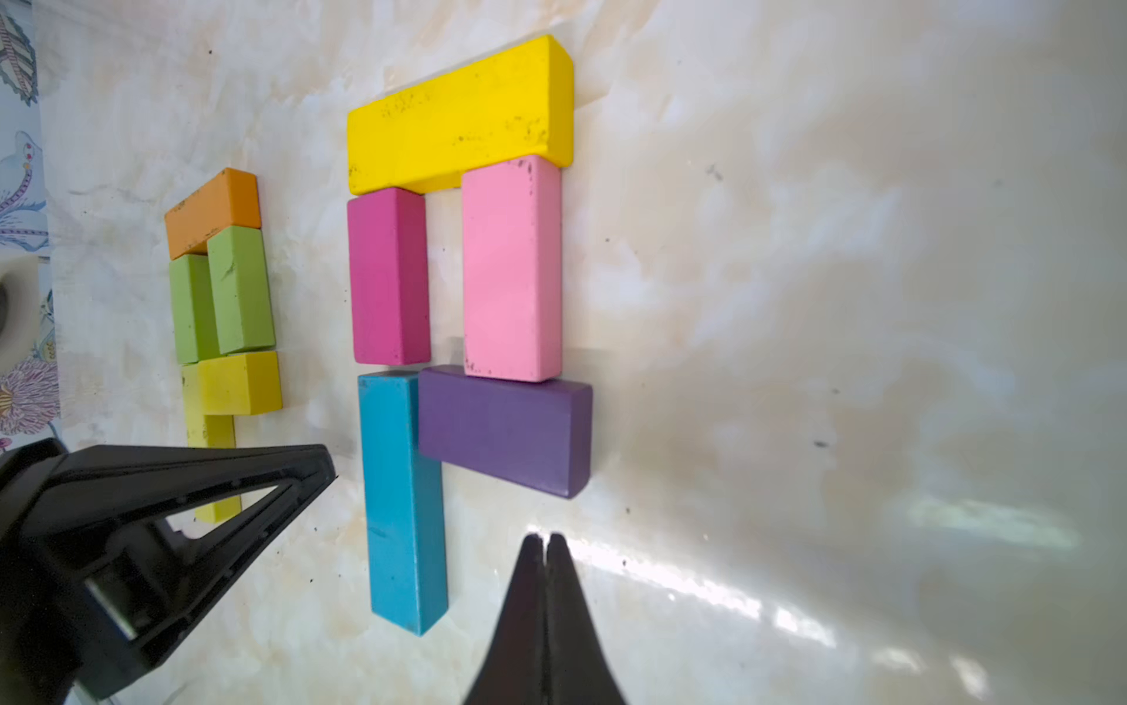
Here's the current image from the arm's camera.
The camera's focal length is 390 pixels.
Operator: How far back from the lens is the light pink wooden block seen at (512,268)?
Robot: Maybe 117 millimeters.
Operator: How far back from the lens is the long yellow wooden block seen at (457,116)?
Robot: Maybe 126 millimeters.
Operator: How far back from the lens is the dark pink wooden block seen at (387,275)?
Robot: Maybe 145 millimeters.
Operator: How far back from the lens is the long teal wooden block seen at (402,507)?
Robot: Maybe 145 millimeters.
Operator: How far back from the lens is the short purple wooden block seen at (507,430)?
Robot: Maybe 121 millimeters.
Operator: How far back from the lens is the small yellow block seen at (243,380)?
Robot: Maybe 203 millimeters.
